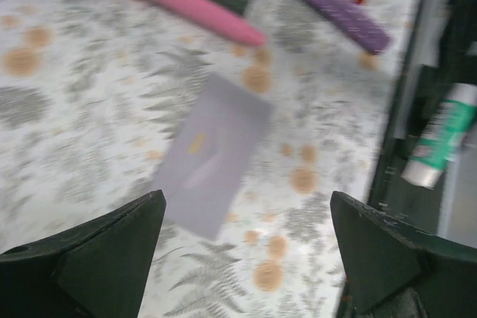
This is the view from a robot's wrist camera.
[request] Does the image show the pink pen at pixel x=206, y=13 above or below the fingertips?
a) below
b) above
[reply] b
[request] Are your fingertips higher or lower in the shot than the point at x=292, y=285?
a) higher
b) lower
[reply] a
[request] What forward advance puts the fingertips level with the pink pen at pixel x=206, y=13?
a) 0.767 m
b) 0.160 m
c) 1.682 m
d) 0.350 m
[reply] d
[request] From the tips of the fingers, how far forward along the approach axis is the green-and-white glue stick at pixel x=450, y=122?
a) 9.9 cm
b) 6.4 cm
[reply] b
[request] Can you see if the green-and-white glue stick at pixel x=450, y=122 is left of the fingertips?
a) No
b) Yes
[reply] a
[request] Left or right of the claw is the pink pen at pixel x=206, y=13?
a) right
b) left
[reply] b
